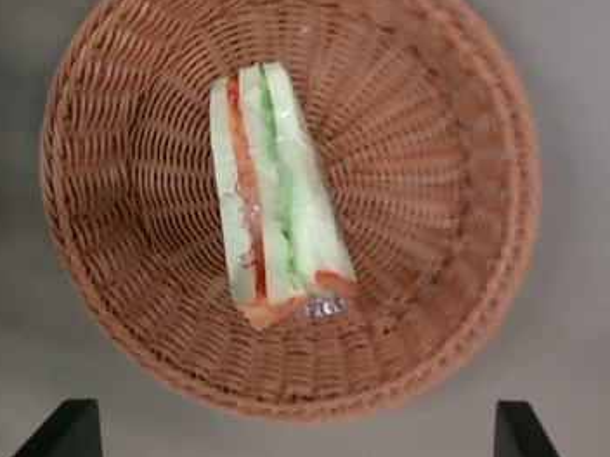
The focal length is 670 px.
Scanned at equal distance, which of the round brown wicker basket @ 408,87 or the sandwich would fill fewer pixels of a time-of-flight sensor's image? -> The sandwich
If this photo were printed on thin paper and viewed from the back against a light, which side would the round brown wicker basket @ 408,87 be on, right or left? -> Left
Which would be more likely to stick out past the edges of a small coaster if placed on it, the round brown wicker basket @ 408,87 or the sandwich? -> The round brown wicker basket
